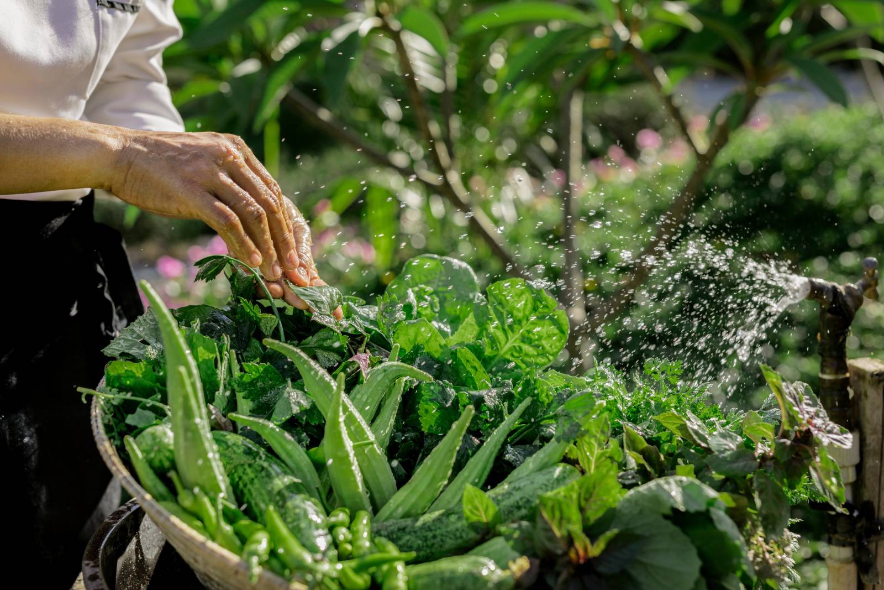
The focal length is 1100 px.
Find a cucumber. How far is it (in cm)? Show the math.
Pixel: (454, 525)
Edge pixels: (396, 546), (577, 475)
Size in pixels = √((577 − 396)² + (546 − 475)²) = 194 px
Physical size ≈ 14.0 cm
Distance from the camera = focal length × physical size ÷ size in pixels = 1100 × 14.0 ÷ 194 = 79.4 cm
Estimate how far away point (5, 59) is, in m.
0.98
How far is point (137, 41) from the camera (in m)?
1.18
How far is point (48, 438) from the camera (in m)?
1.07
